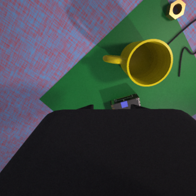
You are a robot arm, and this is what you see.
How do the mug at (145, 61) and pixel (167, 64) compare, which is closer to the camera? Pixel (167, 64)
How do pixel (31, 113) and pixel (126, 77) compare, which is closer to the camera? Pixel (126, 77)
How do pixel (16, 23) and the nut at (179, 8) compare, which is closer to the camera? The nut at (179, 8)
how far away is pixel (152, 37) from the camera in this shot ~22.8 cm
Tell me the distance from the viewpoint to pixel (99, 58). ~25.1 cm
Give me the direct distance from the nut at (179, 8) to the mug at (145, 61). ~10.4 cm
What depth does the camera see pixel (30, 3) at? ~22.1 cm
